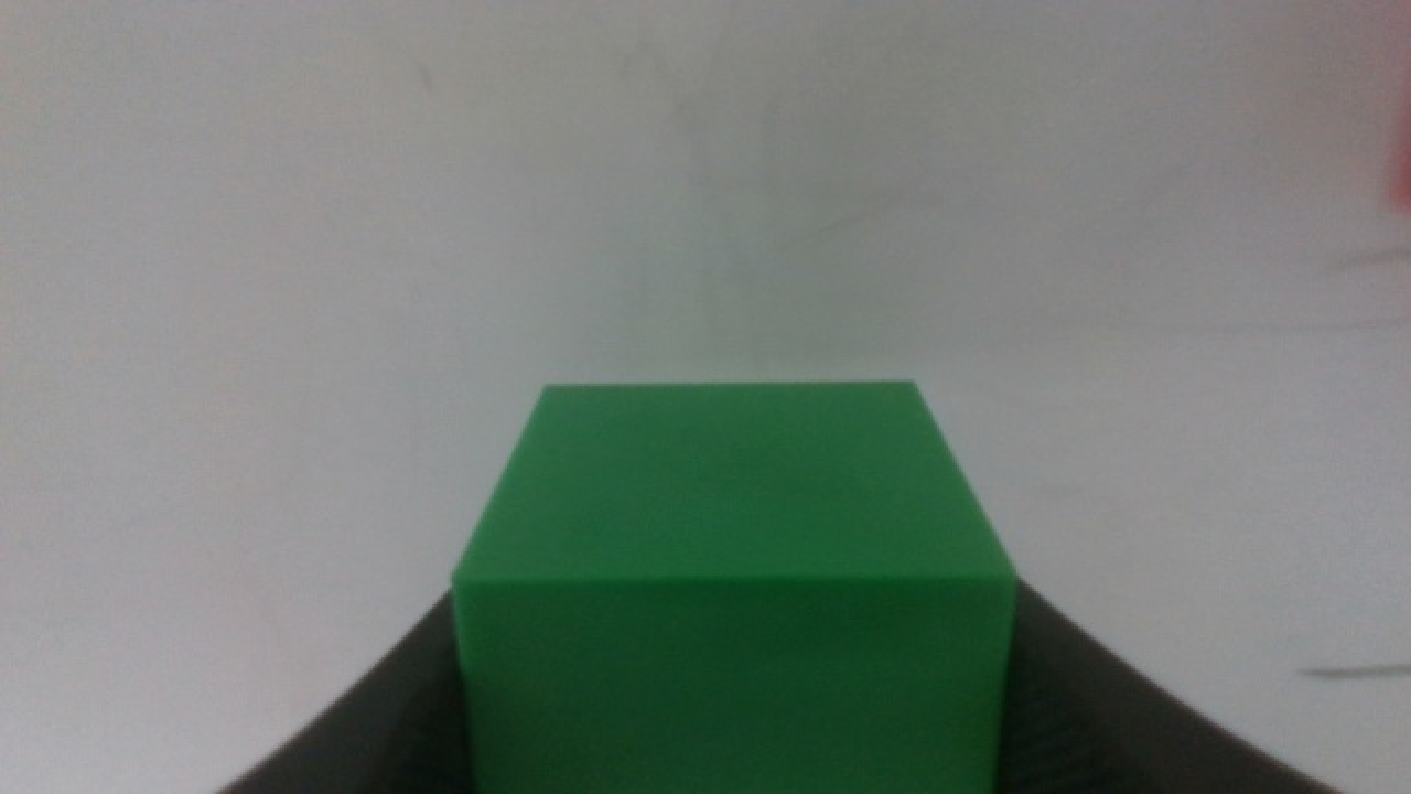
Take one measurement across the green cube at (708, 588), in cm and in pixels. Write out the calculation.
Real size ≈ 5.5 cm
Endpoints: (455, 588), (1013, 588)
Apparent size = 1013 - 455 = 558 px
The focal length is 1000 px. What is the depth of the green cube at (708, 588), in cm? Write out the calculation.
Distance = focal length × real size / apparent size = 1000 × 5.5 / 558 = 9.9 cm
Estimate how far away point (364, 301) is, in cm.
16.3
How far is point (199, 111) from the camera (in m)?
0.152
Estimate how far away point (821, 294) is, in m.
0.164
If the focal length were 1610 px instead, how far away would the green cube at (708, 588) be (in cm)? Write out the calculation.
Distance = focal length × real size / apparent size = 1610 × 5.5 / 558 = 15.9 cm
